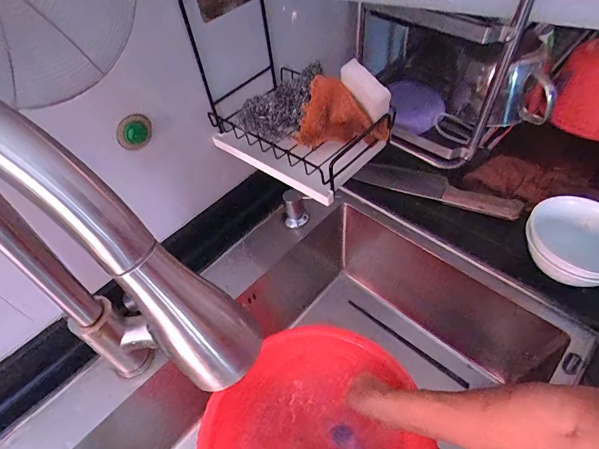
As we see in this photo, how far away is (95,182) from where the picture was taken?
17.8 centimetres

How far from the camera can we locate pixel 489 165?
0.585 meters

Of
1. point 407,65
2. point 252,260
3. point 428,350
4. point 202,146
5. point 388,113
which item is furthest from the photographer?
point 407,65

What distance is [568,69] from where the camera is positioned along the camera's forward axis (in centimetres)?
70.5

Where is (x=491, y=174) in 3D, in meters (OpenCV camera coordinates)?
(0.290, -0.075, 0.582)

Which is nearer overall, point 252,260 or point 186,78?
point 186,78

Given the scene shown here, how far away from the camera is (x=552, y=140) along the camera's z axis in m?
0.649

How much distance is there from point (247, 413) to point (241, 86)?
461mm

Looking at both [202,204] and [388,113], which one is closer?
[388,113]

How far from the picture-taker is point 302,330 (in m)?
0.593

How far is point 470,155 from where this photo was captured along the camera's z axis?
58.5 cm

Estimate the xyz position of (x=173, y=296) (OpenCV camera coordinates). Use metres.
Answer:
(-0.068, 0.039, 0.208)

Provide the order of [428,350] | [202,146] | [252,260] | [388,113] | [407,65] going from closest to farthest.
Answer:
1. [388,113]
2. [202,146]
3. [252,260]
4. [428,350]
5. [407,65]

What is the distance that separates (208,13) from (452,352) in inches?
24.07

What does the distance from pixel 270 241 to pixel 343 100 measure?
0.259m

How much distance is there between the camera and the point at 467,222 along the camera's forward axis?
57.8 cm

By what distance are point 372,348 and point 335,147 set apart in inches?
12.16

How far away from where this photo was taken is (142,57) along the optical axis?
1.412ft

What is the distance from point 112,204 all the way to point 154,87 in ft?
1.052

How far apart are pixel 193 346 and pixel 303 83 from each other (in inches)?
13.04

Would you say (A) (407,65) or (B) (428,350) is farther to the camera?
(A) (407,65)

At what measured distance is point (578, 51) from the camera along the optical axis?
0.668 meters

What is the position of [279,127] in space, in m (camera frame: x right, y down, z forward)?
(-0.023, -0.112, 0.447)
